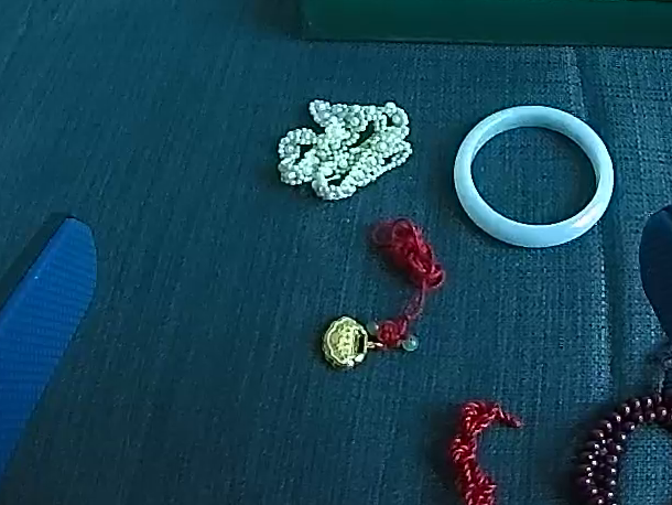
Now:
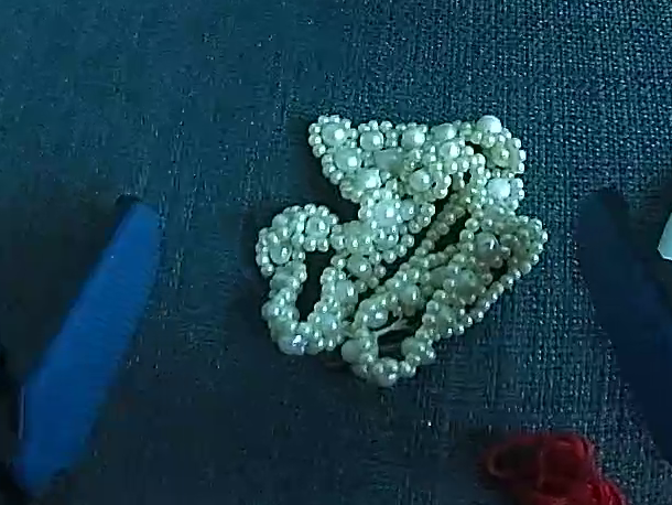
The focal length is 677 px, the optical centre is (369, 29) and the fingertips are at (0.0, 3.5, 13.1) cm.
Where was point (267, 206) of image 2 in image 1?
[282, 133]
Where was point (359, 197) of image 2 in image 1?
[327, 126]
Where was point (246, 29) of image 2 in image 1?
[274, 63]
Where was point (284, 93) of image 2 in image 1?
[291, 91]
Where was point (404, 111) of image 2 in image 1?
[349, 98]
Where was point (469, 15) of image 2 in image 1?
[382, 56]
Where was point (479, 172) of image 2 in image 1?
[383, 122]
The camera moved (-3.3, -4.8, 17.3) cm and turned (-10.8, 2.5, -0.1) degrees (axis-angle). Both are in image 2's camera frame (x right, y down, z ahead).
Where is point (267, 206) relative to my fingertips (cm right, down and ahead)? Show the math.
Same point in image 1: (282, 133)
Lens distortion: small
Without the rotation = (282, 133) rotated by (10.8, -2.5, 0.1) degrees = (253, 5)
Shift in y = 5 − 206 = -201 px
Pixels from centre = 5 − 29 = -24 px
Depth = (focal length × move down − pixels from centre × move ahead) / shift = (677 × (-4.8) − (-24) × 17.3) / (-201) = (-3249.6 − (-415.2)) / (-201) = -2834.4 / (-201) = 14.1 cm
Right of the camera = (x − centre x) × depth / focal length = (267 − 369) × 14.1 / 677 = -2.1 cm
Down from the camera = (y − centre y) × depth / focal length = (206 − 29) × 14.1 / 677 = 3.7 cm
From the fingertips = (right, down, depth) − fingertips = (-2.1, 3.7, 14.1) − (0.0, 3.5, 13.1) = (-2.1, 0.2, 1.0) cm
Is that point where the fingertips would close? maybe
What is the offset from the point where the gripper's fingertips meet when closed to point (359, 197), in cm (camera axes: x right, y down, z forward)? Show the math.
Same point in image 1: (327, 126)
Lens distortion: small
Without the rotation = (327, 126) rotated by (10.8, -2.5, 0.1) degrees = (298, -2)
Shift in y = -2 − 197 = -199 px
Pixels from centre = -2 − 29 = -31 px
Depth = (focal length × move down − pixels from centre × move ahead) / shift = (677 × (-4.8) − (-31) × 17.3) / (-199) = (-3249.6 − (-536.3)) / (-199) = -2713.3 / (-199) = 13.6 cm
Right of the camera = (x − centre x) × depth / focal length = (359 − 369) × 13.6 / 677 = -0.2 cm
Down from the camera = (y − centre y) × depth / focal length = (197 − 29) × 13.6 / 677 = 3.4 cm
From the fingertips = (right, down, depth) − fingertips = (-0.2, 3.4, 13.6) − (0.0, 3.5, 13.1) = (-0.2, -0.1, 0.5) cm
Is that point where the fingertips would close? maybe
